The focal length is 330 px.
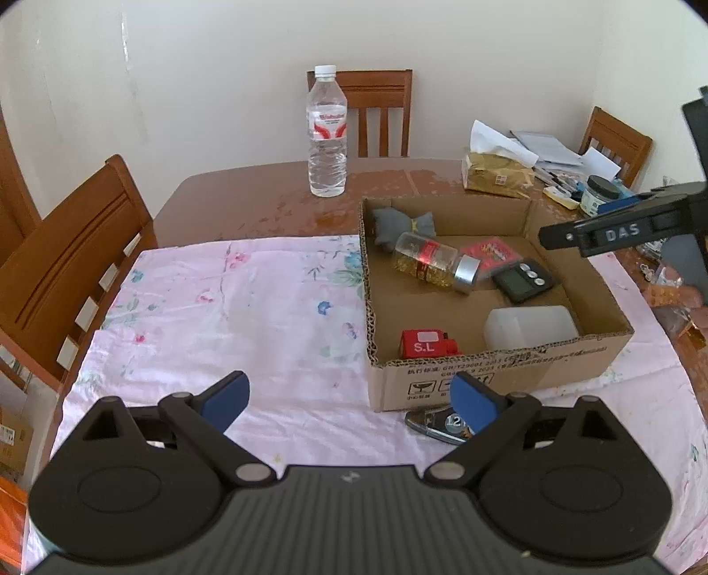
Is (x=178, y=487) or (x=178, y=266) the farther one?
(x=178, y=266)

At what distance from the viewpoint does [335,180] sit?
520 millimetres

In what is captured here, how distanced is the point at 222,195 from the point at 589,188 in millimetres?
690

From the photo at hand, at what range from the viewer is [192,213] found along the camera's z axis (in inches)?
20.63

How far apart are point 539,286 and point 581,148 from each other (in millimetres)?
1351

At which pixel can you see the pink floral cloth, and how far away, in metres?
[199,319], 0.343 metres

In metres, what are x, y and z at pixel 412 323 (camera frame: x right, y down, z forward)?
(0.061, 0.026, 0.318)

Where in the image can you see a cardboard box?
[487, 385]

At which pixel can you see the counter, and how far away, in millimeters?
(247, 208), 523 millimeters

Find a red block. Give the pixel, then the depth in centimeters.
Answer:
(427, 342), 27.0 centimeters

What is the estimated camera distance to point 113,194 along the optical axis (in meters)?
0.453

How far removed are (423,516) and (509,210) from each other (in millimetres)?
441

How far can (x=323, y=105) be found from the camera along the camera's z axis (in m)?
0.430

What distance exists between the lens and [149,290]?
377mm

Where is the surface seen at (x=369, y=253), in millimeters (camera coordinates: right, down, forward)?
(24, -52, 393)

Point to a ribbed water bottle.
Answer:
[326,132]

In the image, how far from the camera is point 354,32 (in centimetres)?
91.9

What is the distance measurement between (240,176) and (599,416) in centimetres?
68.1

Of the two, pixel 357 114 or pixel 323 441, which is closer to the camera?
pixel 323 441

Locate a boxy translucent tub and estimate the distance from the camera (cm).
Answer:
(529, 329), 25.8 cm

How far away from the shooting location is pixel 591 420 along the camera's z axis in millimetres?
73

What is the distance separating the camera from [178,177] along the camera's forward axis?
1.265 m

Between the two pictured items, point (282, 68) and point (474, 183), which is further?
point (282, 68)
